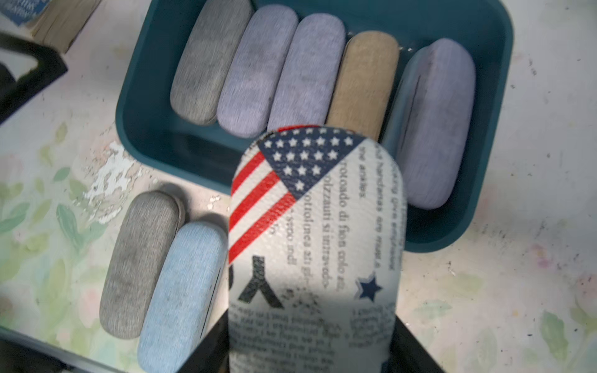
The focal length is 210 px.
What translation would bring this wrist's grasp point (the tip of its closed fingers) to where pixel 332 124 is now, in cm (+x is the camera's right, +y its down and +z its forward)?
(3.5, -12.0, 13.6)

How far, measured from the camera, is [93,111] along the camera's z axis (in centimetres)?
29.3

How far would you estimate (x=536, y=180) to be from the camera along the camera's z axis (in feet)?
0.835

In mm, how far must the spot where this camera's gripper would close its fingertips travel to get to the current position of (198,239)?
183

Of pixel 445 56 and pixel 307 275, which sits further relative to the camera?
pixel 445 56

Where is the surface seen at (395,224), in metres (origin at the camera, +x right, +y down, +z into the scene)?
(0.029, 0.009, 0.064)

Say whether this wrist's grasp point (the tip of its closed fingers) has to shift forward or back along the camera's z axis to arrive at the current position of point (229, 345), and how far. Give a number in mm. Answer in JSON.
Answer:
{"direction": "back", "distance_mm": 27}

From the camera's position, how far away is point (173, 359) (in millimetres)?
222

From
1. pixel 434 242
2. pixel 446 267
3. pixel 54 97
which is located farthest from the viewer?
pixel 54 97

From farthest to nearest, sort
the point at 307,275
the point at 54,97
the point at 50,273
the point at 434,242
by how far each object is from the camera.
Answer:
the point at 54,97 > the point at 50,273 > the point at 434,242 > the point at 307,275

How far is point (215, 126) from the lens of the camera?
273 millimetres

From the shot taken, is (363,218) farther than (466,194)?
No

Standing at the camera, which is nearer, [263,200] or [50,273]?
[263,200]

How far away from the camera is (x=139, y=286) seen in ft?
0.767

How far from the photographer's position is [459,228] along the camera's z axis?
184 mm

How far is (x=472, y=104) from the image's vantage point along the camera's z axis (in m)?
0.209

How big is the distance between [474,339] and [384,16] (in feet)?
1.208

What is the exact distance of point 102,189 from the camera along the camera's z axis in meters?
0.282

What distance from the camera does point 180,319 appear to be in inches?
8.83

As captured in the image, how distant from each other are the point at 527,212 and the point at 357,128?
9.07 inches

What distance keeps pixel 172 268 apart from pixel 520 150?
1.421ft

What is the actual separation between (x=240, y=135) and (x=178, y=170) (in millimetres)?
76

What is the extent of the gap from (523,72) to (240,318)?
405mm

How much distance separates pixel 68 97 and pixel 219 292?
1.102 ft

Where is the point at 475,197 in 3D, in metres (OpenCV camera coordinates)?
(0.155, 0.005, 0.185)

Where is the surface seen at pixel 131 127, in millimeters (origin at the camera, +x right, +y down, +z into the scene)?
(-170, -60, 211)

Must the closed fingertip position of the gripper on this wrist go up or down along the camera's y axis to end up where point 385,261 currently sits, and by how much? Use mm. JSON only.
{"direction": "up", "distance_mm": 31}
